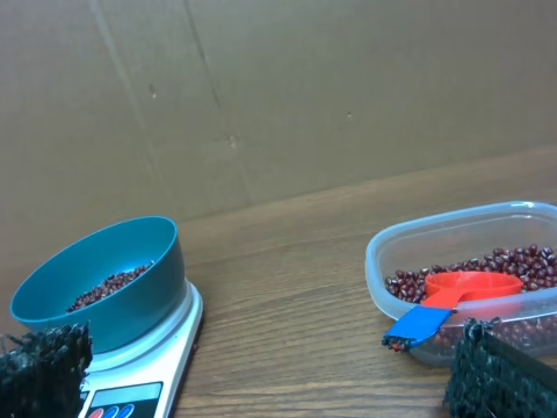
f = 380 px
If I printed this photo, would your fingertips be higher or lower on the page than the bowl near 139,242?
lower
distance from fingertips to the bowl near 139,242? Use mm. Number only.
387
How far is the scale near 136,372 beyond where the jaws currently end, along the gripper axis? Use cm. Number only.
17
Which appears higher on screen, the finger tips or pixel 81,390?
the finger tips
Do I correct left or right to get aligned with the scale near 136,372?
left
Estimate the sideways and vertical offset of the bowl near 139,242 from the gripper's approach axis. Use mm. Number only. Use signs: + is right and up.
(-162, -152)
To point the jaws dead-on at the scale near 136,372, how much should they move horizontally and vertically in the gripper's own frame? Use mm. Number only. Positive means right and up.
(-125, -202)
